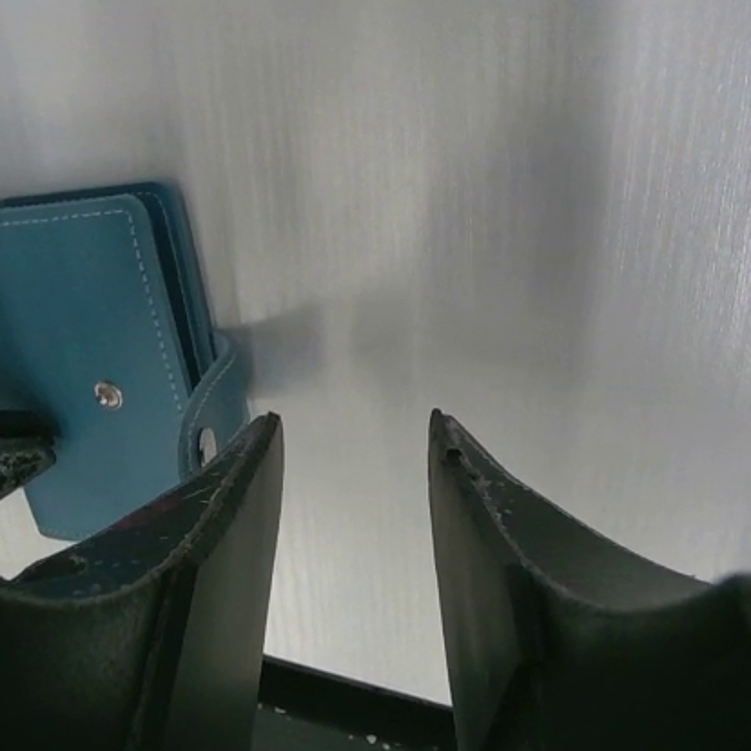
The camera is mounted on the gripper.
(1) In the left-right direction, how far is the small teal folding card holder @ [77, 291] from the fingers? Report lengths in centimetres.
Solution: left by 7.2 centimetres
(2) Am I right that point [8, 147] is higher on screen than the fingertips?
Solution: yes
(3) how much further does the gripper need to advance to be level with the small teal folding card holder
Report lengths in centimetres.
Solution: 4.4 centimetres
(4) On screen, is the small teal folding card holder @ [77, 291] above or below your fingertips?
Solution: above
